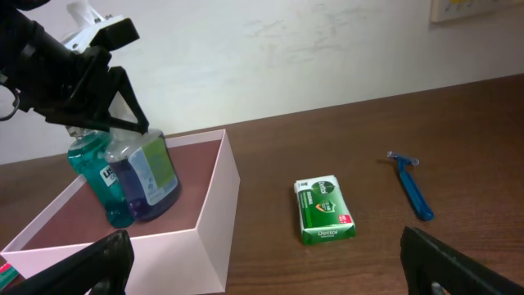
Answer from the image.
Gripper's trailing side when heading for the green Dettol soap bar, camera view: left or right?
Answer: left
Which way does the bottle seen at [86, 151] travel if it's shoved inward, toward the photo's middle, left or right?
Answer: right
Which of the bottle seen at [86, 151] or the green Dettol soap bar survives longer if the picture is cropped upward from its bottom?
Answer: the bottle
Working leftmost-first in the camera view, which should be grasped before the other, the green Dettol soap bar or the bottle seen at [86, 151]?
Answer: the bottle
